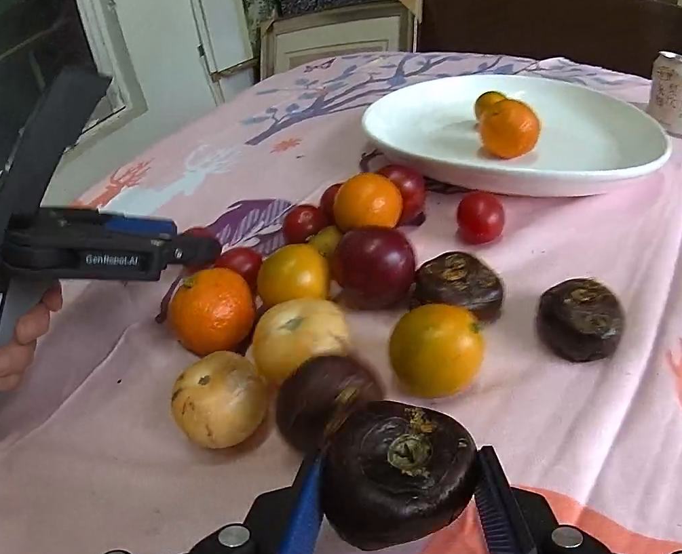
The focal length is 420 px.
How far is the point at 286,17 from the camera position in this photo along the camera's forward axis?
4.469 feet

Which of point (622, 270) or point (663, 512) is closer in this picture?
point (663, 512)

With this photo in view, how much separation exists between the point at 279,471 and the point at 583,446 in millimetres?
119

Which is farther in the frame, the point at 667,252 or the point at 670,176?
the point at 670,176

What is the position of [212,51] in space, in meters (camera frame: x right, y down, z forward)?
(-0.509, -0.871, 1.375)

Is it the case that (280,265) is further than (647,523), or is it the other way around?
(280,265)

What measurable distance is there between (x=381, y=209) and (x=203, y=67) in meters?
1.50

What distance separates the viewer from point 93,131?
1180 millimetres

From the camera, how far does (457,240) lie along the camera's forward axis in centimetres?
23.9

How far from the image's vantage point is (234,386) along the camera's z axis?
15.6 cm

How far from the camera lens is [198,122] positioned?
58.2cm

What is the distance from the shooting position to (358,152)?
0.36 meters

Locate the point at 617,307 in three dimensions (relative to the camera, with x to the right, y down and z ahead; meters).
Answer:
(0.119, 0.009, 0.152)

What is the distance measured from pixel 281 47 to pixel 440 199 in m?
1.45

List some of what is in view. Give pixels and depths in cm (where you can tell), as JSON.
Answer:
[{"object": "white oval plate", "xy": [604, 162]}, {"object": "drink can", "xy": [676, 94], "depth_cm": 29.9}, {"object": "dark brown fruit", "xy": [400, 477], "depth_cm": 9.9}]

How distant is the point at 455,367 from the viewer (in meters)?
0.15

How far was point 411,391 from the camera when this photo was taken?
164 mm

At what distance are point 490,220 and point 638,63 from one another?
43.01 inches
